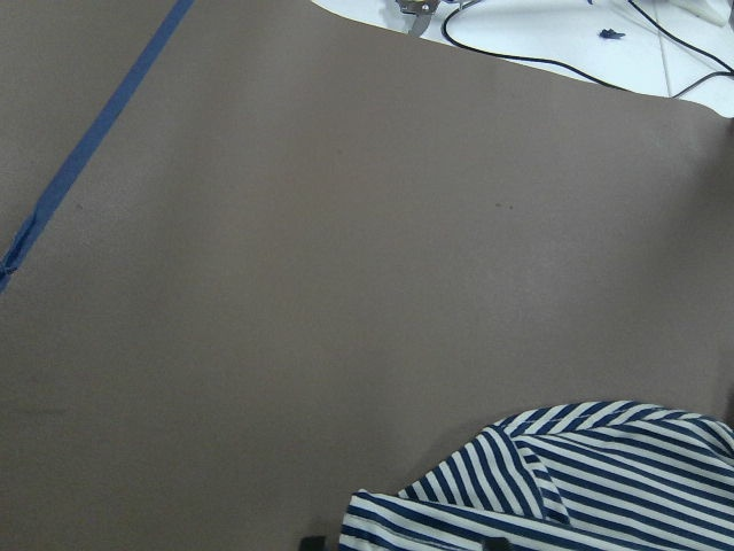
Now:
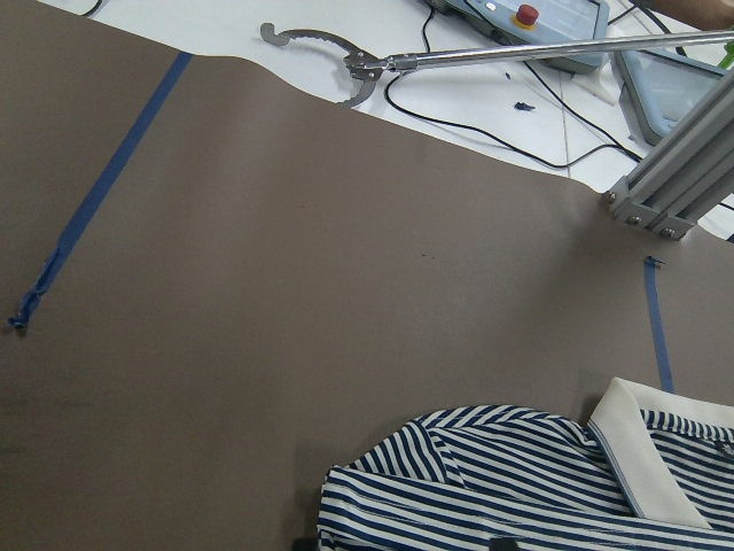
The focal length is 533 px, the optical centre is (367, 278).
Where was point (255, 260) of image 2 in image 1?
[279, 220]
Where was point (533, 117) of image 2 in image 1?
[624, 46]
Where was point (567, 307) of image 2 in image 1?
[696, 266]
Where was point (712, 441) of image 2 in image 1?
out of view
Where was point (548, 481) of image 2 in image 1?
[689, 508]
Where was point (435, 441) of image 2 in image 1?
[524, 455]
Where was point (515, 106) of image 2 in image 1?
[600, 34]
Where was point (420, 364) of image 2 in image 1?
[499, 348]
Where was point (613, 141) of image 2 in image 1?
[725, 68]
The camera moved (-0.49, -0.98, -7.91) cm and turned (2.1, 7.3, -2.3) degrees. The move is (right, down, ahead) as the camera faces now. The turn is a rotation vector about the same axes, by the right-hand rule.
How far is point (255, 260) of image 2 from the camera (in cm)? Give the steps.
Match in image 1: (279, 220)
Lens distortion: small
Without the rotation = (279, 220) rotated by (-2.1, -7.3, 2.3) degrees = (210, 233)
Disparity in x = 210 − 255 = -45 px
Pixels from centre = 210 − 367 = -157 px
Depth = (focal length × move right − pixels from centre × move ahead) / disparity = (533 × (-0.49) − (-157) × (-7.91)) / (-45) = (-261.17 − 1241.87) / (-45) = -1503.04 / (-45) = 33.4 cm
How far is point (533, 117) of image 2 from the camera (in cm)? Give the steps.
Match in image 1: (624, 46)
Lens distortion: small
Without the rotation = (624, 46) rotated by (-2.1, -7.3, 2.3) degrees = (550, 88)
Disparity in y = 88 − 117 = -29 px
Pixels from centre = 88 − 278 = -190 px
Depth = (focal length × move down − pixels from centre × move ahead) / disparity = (533 × (-0.98) − (-190) × (-7.91)) / (-29) = (-522.34 − 1502.9) / (-29) = -2025.24 / (-29) = 69.8 cm
